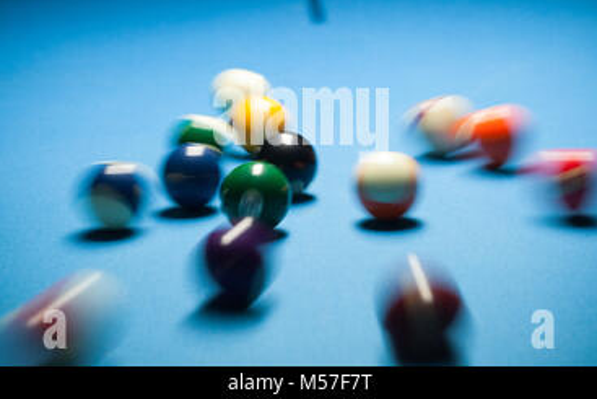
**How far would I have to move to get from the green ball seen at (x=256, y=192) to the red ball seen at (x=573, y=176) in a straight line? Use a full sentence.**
The distance separating the green ball seen at (x=256, y=192) and the red ball seen at (x=573, y=176) is roughly 0.265 m.

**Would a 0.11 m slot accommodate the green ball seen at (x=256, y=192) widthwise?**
Yes

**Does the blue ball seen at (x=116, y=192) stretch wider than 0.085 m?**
No

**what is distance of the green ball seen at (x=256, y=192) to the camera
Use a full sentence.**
Along the camera's viewing axis, the green ball seen at (x=256, y=192) is 0.943 m out.

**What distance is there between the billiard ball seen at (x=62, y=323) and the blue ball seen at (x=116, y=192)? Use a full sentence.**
Between the billiard ball seen at (x=62, y=323) and the blue ball seen at (x=116, y=192), the distance is 0.198 m.

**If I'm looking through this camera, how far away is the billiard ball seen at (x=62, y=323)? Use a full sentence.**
From the lens, the billiard ball seen at (x=62, y=323) is about 0.791 m away.

